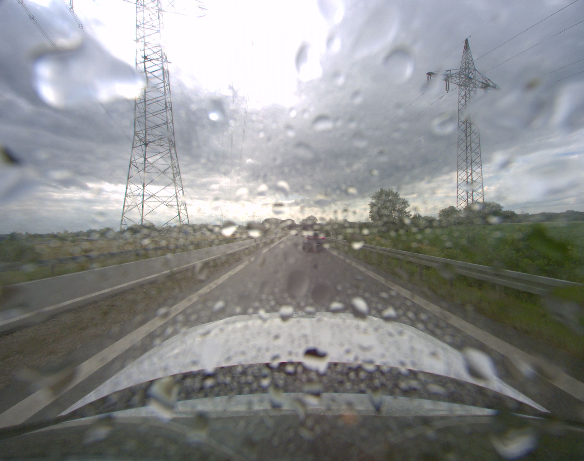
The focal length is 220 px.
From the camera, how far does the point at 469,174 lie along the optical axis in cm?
3239

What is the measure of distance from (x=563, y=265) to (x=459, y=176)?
31.5 m

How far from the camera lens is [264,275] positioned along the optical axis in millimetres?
7628

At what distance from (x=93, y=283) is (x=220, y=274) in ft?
14.3

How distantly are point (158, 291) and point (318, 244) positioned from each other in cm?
1071

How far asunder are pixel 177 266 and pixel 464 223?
3615 cm

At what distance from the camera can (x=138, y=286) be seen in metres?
6.62

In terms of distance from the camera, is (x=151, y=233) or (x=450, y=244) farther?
(x=151, y=233)

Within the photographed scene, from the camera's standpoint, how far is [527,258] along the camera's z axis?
21.1 feet

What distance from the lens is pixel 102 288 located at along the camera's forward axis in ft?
21.1

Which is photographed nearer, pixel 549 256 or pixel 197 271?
pixel 549 256

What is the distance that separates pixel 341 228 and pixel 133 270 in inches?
1334

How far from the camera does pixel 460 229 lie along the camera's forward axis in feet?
104

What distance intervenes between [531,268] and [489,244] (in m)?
1.12

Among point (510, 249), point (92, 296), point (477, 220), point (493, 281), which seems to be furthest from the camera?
point (477, 220)

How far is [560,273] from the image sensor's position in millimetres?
5528

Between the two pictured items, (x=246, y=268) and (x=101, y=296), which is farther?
(x=246, y=268)

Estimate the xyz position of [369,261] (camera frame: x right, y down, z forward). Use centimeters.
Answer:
(362, 154, 1071)

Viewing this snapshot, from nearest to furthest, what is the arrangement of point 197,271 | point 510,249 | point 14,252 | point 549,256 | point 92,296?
1. point 92,296
2. point 549,256
3. point 510,249
4. point 197,271
5. point 14,252

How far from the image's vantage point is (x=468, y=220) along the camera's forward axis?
30.5 meters

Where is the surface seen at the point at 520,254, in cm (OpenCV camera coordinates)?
(654, 72, 638)

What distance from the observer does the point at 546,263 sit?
6311 mm

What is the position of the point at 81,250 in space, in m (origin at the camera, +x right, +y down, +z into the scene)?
(-51.71, 5.14, 52.56)
